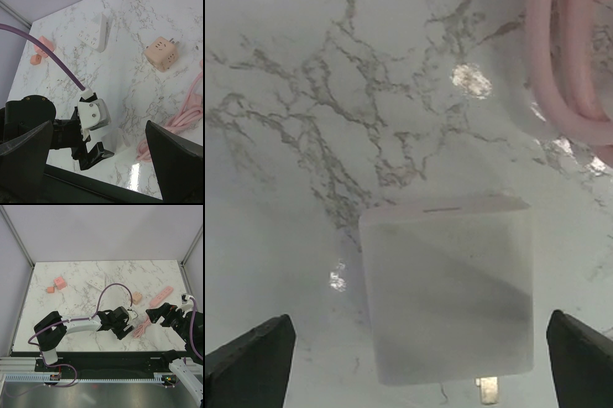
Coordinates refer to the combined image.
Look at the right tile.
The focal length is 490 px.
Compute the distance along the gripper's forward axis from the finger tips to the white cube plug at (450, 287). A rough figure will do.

1 centimetre more.

